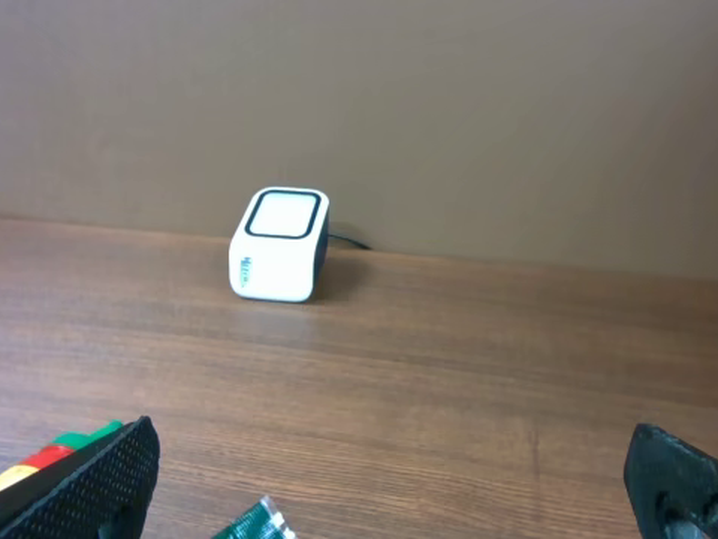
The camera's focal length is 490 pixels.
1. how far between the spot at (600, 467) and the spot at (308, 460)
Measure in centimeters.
19.8 cm.
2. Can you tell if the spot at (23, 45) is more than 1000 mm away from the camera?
No.
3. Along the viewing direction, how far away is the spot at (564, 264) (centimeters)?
60.6 cm.
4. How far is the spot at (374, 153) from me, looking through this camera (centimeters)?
59.0 cm.
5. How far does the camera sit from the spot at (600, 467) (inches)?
12.6 in.
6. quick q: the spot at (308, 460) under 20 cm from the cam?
No.
